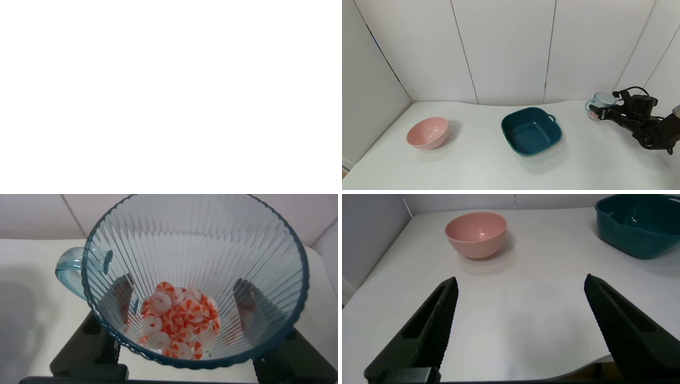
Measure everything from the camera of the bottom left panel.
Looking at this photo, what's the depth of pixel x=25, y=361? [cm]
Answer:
19.5 cm.
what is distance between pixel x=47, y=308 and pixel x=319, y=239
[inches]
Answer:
16.3 in.
